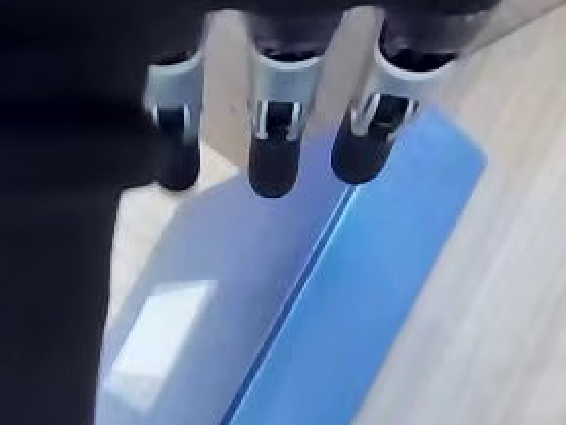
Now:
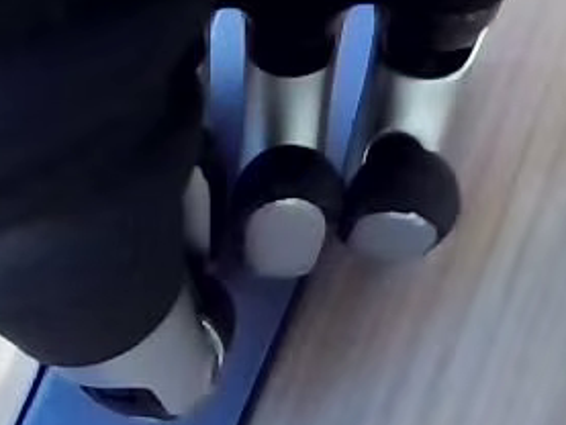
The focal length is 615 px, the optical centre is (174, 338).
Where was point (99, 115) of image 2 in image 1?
on the gripper
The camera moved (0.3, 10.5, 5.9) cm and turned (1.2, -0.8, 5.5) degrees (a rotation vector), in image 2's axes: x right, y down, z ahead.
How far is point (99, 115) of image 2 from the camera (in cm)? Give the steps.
Same point in image 1: it moves with the camera, so can't triangulate
Depth by eye ≈ 6.2 cm
